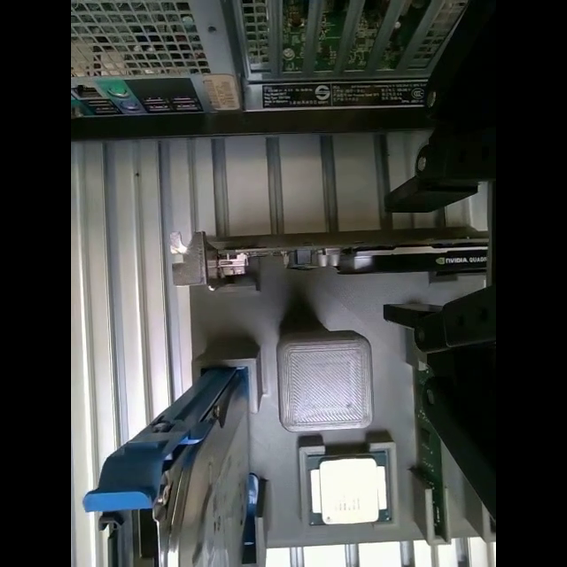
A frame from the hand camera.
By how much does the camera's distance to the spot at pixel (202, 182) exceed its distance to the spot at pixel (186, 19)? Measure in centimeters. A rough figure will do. Approx. 10 cm.
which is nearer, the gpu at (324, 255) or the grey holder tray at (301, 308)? The gpu.
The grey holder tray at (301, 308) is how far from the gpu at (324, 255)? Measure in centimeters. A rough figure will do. Approx. 8 cm.
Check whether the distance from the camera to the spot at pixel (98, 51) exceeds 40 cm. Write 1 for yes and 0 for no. 0
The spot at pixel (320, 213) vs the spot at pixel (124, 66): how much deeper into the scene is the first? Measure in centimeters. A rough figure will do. Approx. 7 cm.
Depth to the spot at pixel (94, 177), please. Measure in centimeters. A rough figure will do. Approx. 25 cm.
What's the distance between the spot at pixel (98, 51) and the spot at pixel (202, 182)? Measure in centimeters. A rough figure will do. Approx. 10 cm.
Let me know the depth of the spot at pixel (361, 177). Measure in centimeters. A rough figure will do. Approx. 25 cm.
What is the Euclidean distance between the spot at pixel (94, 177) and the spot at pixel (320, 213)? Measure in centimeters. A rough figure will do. Approx. 16 cm.
